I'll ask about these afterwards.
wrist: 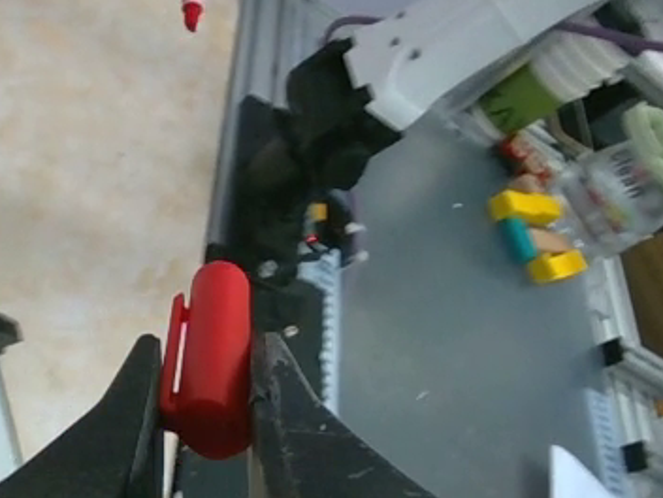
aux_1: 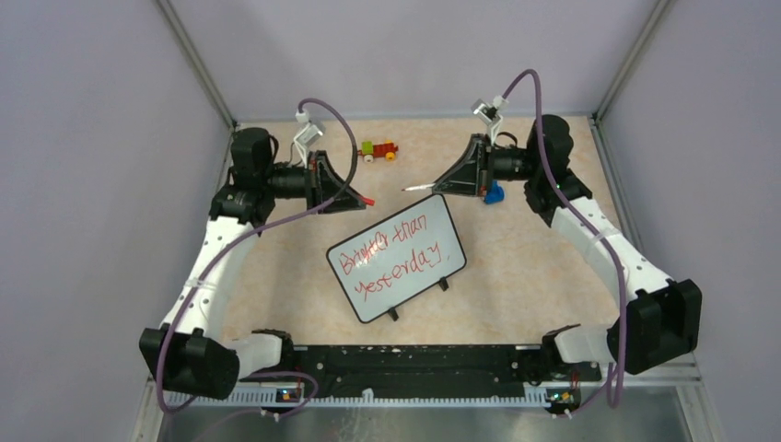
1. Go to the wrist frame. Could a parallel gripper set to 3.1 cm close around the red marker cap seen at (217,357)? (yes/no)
Yes.
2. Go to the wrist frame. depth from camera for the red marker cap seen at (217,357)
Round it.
13 cm.
